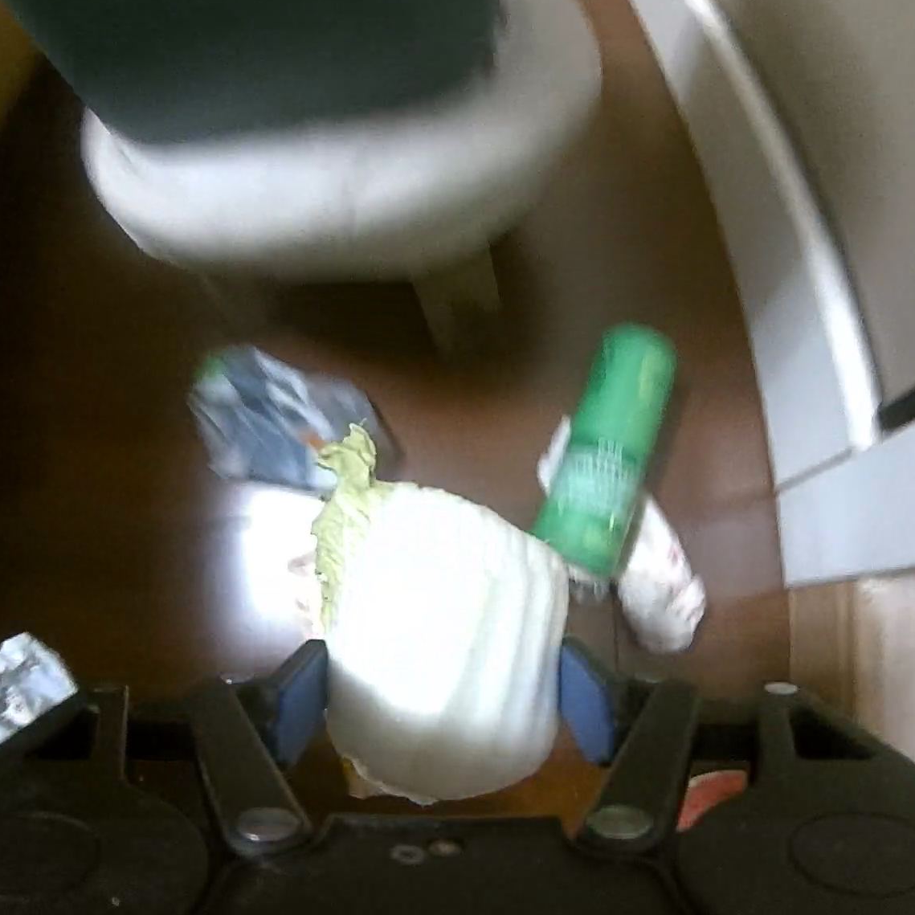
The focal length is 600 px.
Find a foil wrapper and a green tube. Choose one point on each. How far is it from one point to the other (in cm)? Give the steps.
Foil wrapper: pixel (267, 423), depth ~ 34.2 cm
Green tube: pixel (609, 455), depth ~ 31.1 cm
Offset in the image plane ~ 19.5 cm
Depth offset = 34.2 - 31.1 = 3.1 cm
Total distance = sqrt(offset in the image plane**2 + depth offset**2) = sqrt(19.5**2 + 3.1**2) = 19.7 cm
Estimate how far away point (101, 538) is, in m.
0.373
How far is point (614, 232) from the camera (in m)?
0.379
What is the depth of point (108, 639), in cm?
36.3
